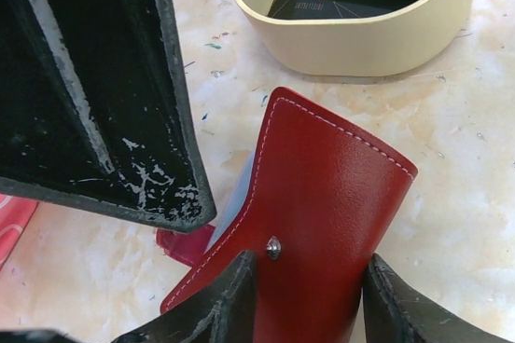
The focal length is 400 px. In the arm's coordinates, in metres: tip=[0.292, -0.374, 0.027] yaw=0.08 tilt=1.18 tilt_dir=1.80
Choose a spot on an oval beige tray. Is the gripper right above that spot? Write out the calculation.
Oval beige tray: pixel (379, 46)
Where the gripper would land: (310, 263)
Error right in the picture ≈ 0.031 m
Error up in the picture ≈ 0.083 m
Picture right, in the arm's axes = (cos(yaw), sin(yaw)) = (cos(0.08), sin(0.08)) = (0.997, 0.080)
Picture up, in the arm's axes = (-sin(yaw), cos(yaw)) = (-0.080, 0.997)
Move = error right × picture right + error up × picture up = 0.031 × (0.997, 0.080) + 0.083 × (-0.080, 0.997) = (0.024, 0.085) m
Target = tip + move = (0.292, -0.374) + (0.024, 0.085) = (0.316, -0.289) m
Distance to move = √(0.024² + 0.085²) = 0.088 m
Lined up (within 0.02 m)? 0.088 ≥ 0.02, so no
